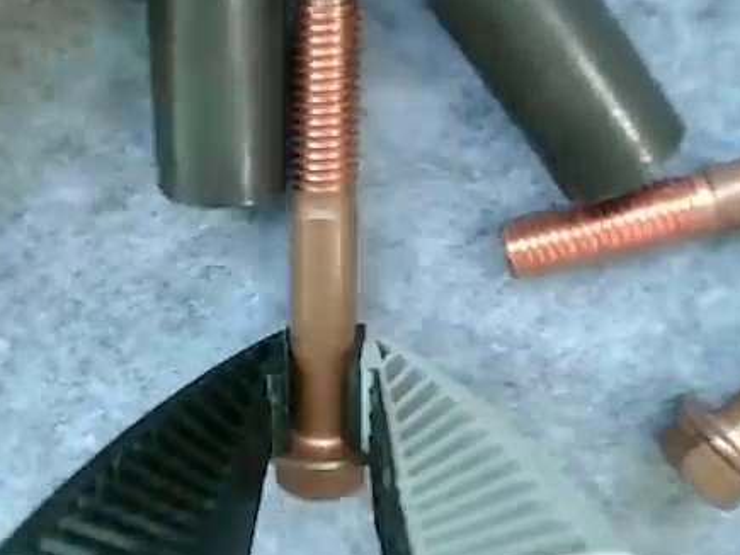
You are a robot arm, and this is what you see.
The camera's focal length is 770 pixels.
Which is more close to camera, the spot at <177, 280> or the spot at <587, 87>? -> spot at <587, 87>
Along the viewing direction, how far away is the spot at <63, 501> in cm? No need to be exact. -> 9
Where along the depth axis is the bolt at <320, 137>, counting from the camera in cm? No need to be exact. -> 10
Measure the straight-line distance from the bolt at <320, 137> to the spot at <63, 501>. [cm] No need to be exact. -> 6
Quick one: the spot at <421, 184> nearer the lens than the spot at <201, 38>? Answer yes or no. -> no
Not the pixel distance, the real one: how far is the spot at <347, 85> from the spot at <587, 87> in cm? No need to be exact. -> 3
